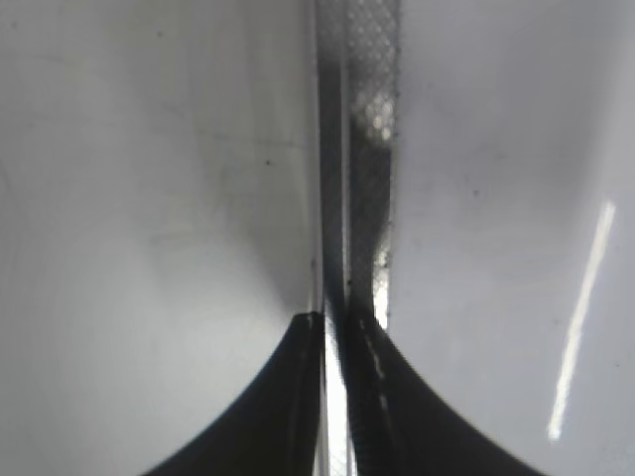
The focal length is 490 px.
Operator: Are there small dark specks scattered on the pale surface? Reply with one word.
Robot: Yes
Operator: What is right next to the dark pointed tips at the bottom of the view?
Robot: A long metallic strip
Operator: Checking: how far is the spot at x=31, y=99 from my camera right now? Answer in a sentence.
Robot: The distance between the lens and the spot at x=31, y=99 is 10.0 cm.
Operator: camera to the point near x=362, y=149 distance pls
Answer in a sentence.
Robot: From the viewpoint of this photo, the point near x=362, y=149 is 10.4 cm away.
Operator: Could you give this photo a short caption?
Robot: Gripper tips by a metallic strip
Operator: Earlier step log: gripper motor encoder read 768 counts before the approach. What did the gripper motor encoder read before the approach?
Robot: 768 counts
